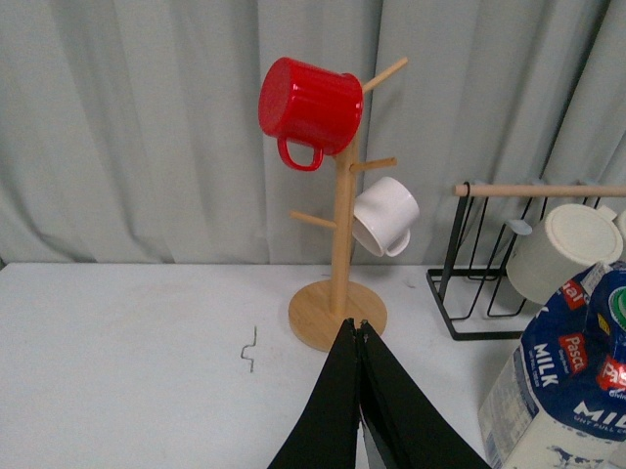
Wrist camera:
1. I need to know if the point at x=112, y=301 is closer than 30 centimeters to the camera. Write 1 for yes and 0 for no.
0
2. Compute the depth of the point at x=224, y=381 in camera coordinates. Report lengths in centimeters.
42.3
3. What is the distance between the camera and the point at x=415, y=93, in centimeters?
42.9
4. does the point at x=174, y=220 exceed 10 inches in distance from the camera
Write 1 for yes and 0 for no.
1
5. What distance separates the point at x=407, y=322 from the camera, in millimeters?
501
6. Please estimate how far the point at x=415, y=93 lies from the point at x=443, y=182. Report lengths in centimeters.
13.1
